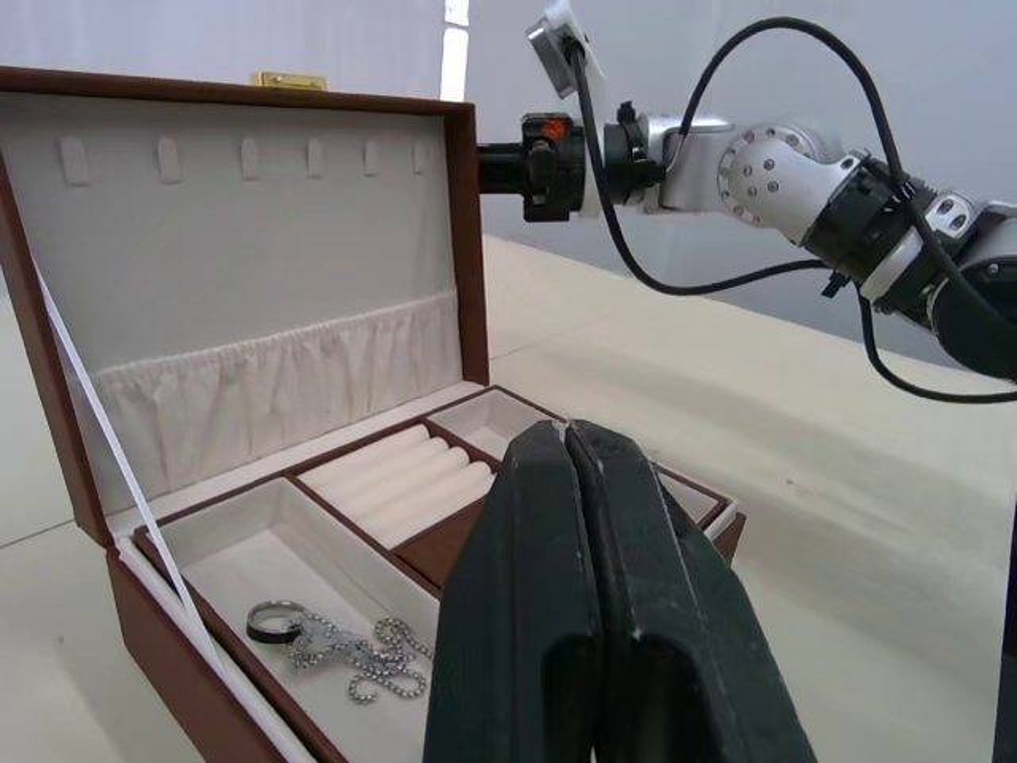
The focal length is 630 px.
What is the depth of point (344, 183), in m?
0.32
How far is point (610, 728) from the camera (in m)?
0.06
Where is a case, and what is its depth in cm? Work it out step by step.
Pixel: (259, 261)
Edge pixels: (46, 415), (553, 415)
Apparent size = 553 - 46 = 507 px
True size ≈ 24.5 cm
Depth = focal length * true size / apparent size = 630 * 24.5 / 507 = 30.4 cm
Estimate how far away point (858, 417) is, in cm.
53.6
